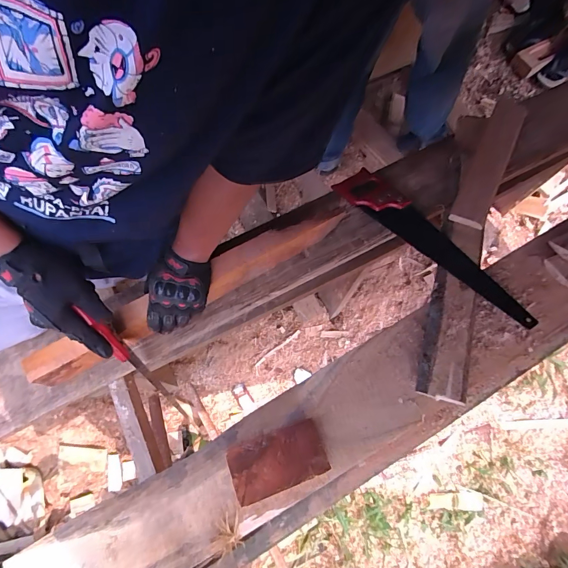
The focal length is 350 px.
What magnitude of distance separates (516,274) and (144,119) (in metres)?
0.79

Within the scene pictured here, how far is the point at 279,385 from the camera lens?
55.88 inches

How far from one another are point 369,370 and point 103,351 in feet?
1.53

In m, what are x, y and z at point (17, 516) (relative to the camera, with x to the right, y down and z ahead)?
(-0.897, 0.780, 1.071)

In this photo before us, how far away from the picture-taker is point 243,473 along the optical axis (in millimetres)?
570

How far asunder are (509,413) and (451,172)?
133.8 cm

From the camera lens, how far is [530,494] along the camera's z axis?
168.3cm

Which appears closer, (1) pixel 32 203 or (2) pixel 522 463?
(1) pixel 32 203

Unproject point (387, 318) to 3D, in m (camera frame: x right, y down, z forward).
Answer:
(0.393, 0.138, 1.420)

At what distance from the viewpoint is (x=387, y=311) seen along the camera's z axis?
1.43 meters

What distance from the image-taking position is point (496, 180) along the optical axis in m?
0.79

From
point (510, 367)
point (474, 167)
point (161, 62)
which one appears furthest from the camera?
point (474, 167)

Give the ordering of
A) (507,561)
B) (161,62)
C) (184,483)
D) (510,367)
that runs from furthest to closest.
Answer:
1. (507,561)
2. (510,367)
3. (184,483)
4. (161,62)

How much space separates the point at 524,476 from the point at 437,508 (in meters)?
0.41

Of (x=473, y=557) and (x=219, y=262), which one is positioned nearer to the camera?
(x=219, y=262)

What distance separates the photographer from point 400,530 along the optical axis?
1626mm

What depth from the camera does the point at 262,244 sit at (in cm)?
65.2

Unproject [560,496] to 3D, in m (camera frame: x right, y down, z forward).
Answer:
(1.224, 0.954, 1.679)

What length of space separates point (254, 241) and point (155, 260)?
0.18m

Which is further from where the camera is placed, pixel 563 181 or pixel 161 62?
pixel 563 181

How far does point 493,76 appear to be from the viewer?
6.251 feet

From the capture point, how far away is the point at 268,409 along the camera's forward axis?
0.66 metres

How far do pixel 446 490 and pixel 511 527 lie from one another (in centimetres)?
32.7
